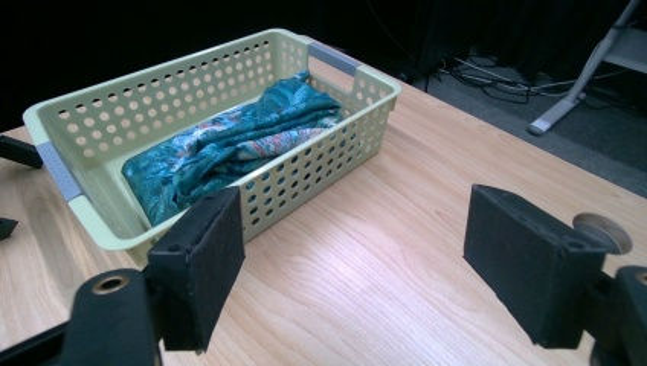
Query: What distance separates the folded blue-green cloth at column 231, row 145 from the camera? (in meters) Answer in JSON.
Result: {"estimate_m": 0.264}
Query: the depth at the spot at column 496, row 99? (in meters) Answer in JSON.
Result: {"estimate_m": 1.747}
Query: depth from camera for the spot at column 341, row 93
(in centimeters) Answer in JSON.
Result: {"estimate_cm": 39.9}
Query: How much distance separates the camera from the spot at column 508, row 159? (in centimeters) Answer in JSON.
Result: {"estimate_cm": 39.3}
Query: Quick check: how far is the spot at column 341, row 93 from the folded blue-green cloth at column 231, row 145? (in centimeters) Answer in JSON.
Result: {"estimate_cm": 18.3}
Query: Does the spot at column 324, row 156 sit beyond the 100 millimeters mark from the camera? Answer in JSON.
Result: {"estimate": true}
